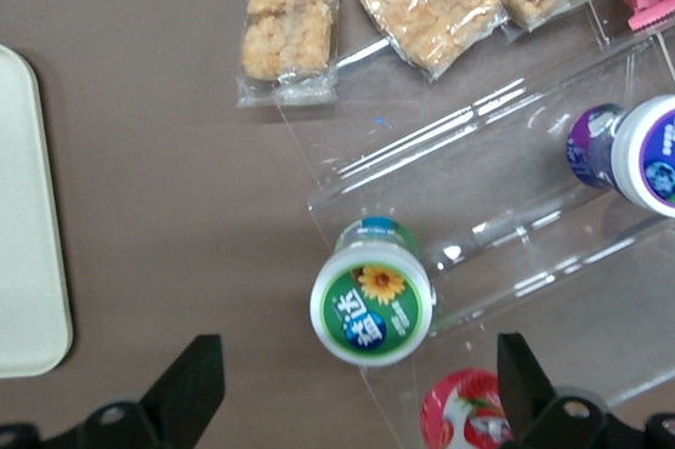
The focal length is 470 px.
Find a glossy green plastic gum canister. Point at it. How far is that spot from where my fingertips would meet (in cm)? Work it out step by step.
Where the fingertips would meet: at (364, 338), depth ≈ 15.5 cm
Glossy green plastic gum canister: at (372, 305), depth ≈ 20.5 cm
Ahead = object depth - fingertip depth = 20.5 - 15.5 = 5.0 cm
Right of the fingertips ≈ 0.0 cm
Down from the fingertips ≈ 0.2 cm
Straight-line distance = sqrt(ahead^2 + right^2 + down^2) = sqrt(5.0^2 + 0.0^2 + 0.2^2) = 5.0 cm
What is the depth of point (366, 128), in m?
0.366
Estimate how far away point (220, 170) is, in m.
0.371
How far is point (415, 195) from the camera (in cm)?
37.1
